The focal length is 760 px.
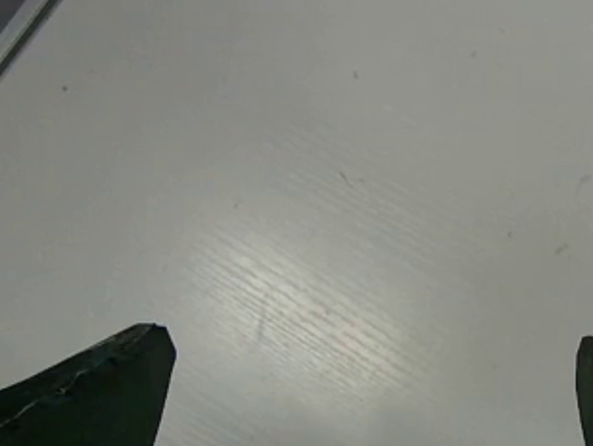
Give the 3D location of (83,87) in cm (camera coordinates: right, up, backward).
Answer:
(-10.6, 6.8, -40.3)

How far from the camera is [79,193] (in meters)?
0.390

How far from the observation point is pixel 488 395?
358mm

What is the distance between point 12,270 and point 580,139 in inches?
11.56

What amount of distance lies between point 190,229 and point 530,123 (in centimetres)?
18.4

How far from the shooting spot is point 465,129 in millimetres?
390

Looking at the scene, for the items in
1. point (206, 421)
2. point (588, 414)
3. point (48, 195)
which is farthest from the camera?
point (48, 195)

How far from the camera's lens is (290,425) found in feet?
1.177

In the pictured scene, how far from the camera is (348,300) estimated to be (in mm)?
372

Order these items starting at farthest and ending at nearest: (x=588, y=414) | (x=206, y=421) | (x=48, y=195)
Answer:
(x=48, y=195) > (x=206, y=421) > (x=588, y=414)

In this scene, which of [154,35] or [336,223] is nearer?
[336,223]

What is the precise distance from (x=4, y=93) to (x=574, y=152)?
293 mm

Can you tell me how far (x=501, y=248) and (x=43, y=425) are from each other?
0.305m

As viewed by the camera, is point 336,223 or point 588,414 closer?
point 588,414

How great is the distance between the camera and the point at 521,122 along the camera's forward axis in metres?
0.390

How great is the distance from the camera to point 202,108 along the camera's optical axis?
39.8 cm

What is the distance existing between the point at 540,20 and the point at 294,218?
17.3 centimetres

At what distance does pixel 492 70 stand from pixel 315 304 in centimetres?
15.6

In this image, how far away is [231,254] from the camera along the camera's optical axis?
0.379 metres

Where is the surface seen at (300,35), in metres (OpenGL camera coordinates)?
(0.003, 0.098, -0.406)

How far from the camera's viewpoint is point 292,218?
38.2 centimetres

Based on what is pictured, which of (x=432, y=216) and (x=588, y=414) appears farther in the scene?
(x=432, y=216)

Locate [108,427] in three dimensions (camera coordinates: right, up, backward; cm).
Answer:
(-3.0, -3.3, -12.5)
